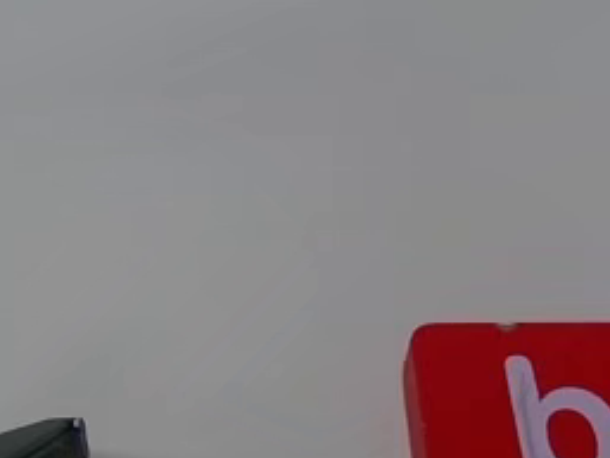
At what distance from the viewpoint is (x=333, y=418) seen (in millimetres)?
123

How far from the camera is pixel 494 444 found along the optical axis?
110 mm

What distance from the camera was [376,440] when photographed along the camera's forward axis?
0.12m

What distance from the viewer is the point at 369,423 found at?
123 millimetres

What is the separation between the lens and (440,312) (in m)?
0.14

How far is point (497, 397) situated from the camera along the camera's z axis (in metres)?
0.11

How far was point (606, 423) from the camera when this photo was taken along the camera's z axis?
0.369ft

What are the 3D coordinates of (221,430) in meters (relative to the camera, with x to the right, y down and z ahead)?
(-0.011, 0.026, 0.120)

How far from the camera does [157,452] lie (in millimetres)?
117

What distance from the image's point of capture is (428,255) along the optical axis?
143 millimetres
